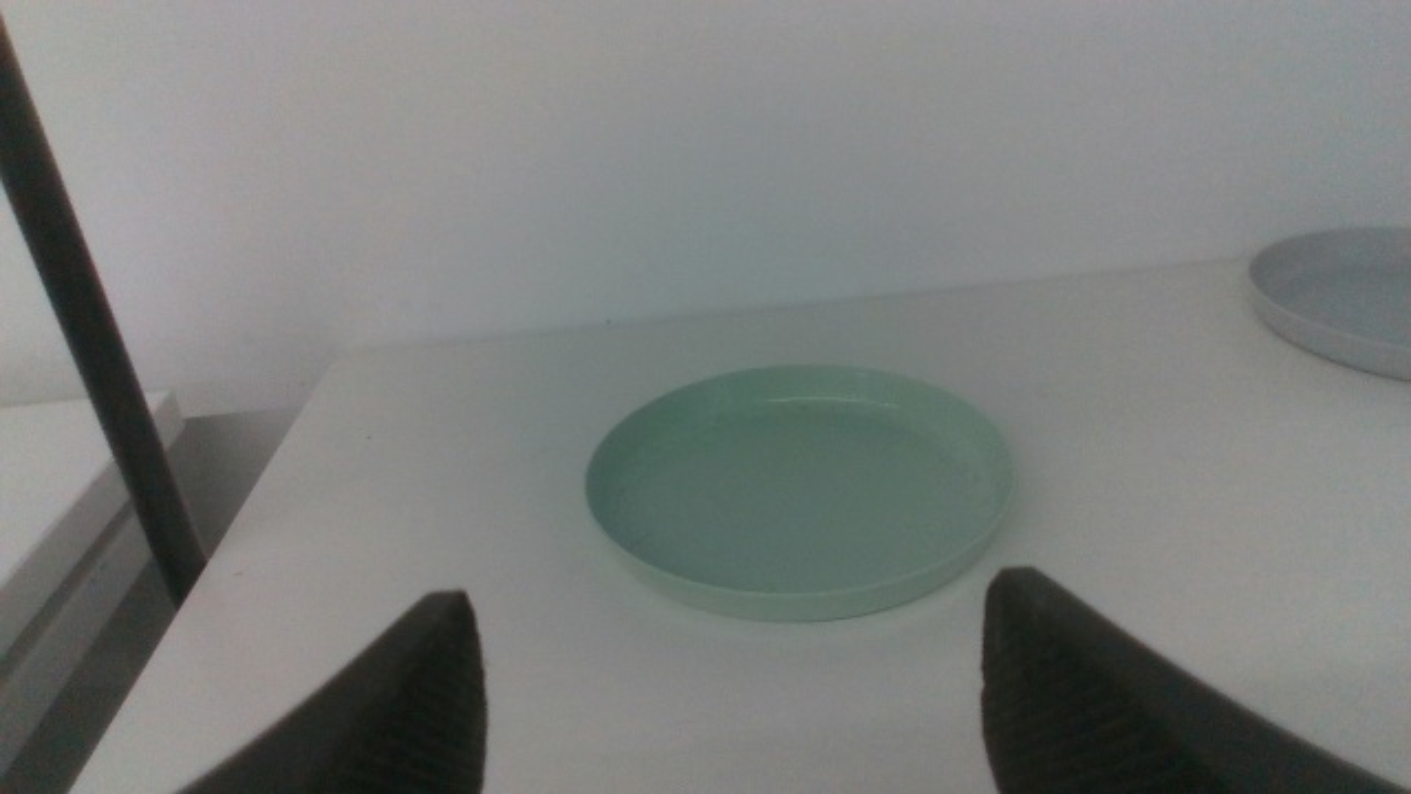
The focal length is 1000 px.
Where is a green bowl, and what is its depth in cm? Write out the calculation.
Location: (801, 484)
Opposite edges: (587, 494), (1008, 494)
Size in the image = 1008 - 587 = 421 px
Physical size: about 18.6 cm
Distance = focal length * physical size / size in the image = 1000 * 18.6 / 421 = 44.2 cm
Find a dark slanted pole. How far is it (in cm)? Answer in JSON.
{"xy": [87, 373], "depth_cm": 40.7}
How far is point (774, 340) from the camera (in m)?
0.623
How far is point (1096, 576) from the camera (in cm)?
38.9
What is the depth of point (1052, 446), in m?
0.479
